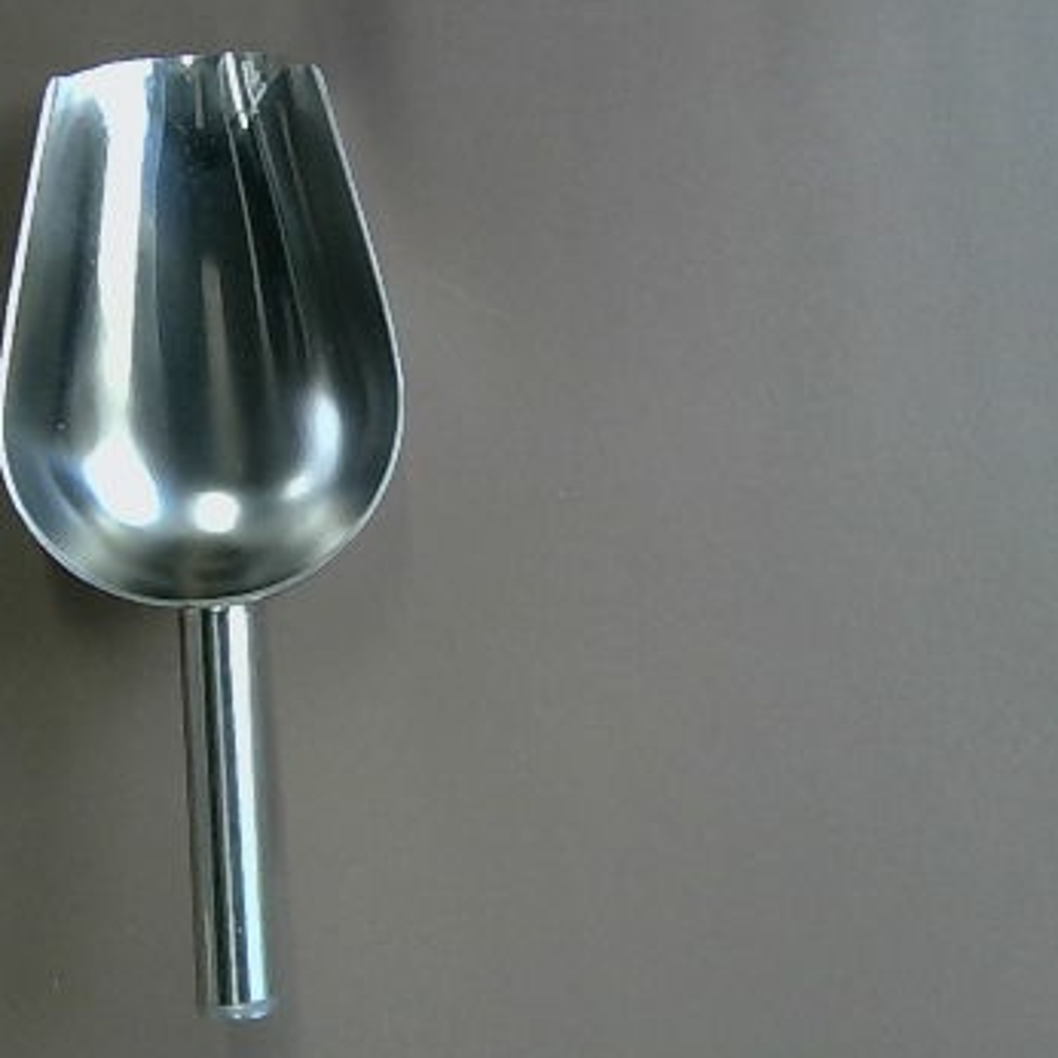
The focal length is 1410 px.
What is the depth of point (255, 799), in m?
0.33
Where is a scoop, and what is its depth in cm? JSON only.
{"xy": [200, 371], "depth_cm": 35.5}
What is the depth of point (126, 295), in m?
0.35
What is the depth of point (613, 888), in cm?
37.6
